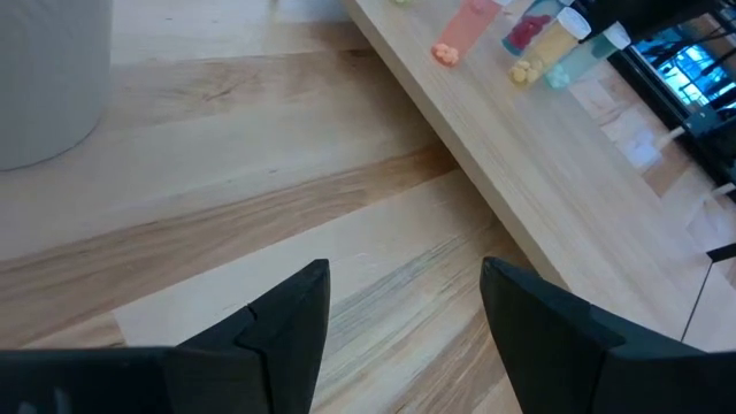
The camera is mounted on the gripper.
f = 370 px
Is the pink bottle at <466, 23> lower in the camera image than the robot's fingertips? Nope.
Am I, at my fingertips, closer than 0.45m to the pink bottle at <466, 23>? Yep.
